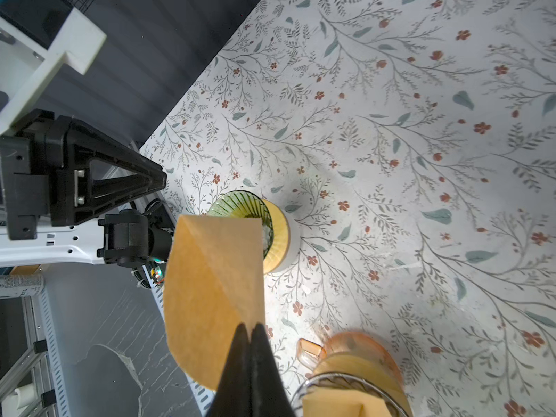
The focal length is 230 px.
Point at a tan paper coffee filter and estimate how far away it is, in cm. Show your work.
Position in the image: (327, 401)
Opposite edges: (302, 402), (384, 402)
Size in pixels = 384 - 302 = 82 px
Actual size ≈ 6.6 cm
Distance from the camera = focal length * actual size / size in pixels = 230 * 6.6 / 82 = 18.5 cm
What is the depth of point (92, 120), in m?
0.549
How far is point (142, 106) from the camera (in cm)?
59.5
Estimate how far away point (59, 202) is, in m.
0.170
